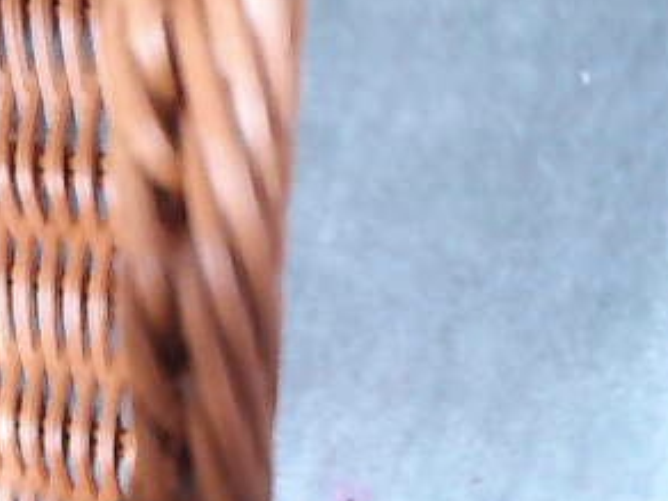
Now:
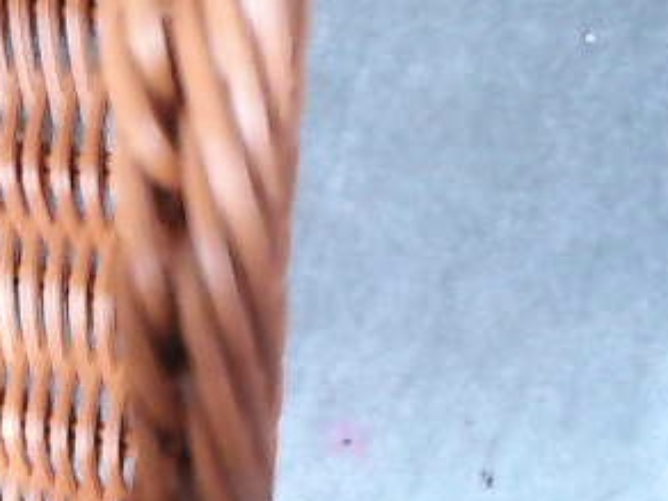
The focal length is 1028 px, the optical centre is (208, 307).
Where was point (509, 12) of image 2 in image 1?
[498, 54]
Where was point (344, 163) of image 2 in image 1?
[333, 215]
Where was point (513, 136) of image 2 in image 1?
[509, 182]
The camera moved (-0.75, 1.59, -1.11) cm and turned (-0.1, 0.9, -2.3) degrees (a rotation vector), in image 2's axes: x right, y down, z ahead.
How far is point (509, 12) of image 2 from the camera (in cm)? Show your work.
In image 1: (498, 54)
Lens distortion: small
Without the rotation = (498, 54) rotated by (0.1, -0.9, 2.3) degrees = (491, 65)
Parallax in y = 65 - 12 = 53 px
Pixels from centre = 65 - 307 = -242 px
Depth = (focal length · move down - pixels from centre · move ahead) / parallax = (1028 · 1.59 - (-242) · (-1.11)) / 53 = (1634.52 - 268.62) / 53 = 1365.9 / 53 = 25.8 cm
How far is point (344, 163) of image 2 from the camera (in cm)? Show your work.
In image 1: (333, 215)
Lens distortion: small
Without the rotation = (333, 215) rotated by (0.1, -0.9, 2.3) degrees = (320, 218)
Parallax in y = 218 - 163 = 55 px
Pixels from centre = 218 - 307 = -89 px
Depth = (focal length · move down - pixels from centre · move ahead) / parallax = (1028 · 1.59 - (-89) · (-1.11)) / 55 = (1634.52 - 98.79) / 55 = 1535.73 / 55 = 27.9 cm
